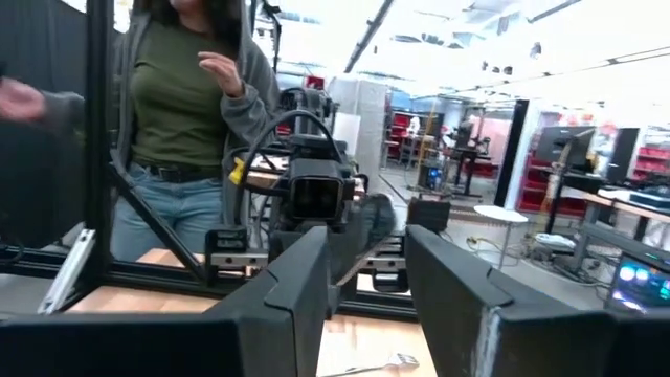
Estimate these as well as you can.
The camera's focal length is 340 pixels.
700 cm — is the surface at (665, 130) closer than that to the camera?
Yes
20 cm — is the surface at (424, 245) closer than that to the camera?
Yes
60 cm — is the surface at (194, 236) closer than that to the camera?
No
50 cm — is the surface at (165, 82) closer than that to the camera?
No
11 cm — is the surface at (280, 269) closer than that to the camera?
Yes
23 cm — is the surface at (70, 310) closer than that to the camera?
No
